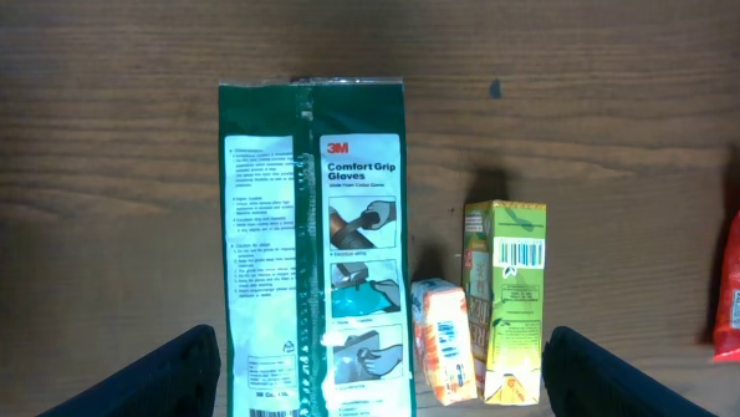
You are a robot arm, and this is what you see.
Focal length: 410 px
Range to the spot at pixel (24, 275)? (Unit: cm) 28.8 centimetres
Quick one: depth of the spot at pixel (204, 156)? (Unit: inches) 11.9 inches
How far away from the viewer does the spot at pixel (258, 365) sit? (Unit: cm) 28.4 centimetres
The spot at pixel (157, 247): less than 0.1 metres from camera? No
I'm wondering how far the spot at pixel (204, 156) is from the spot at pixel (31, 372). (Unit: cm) 19.2 centimetres
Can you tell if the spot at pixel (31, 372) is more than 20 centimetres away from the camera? Yes
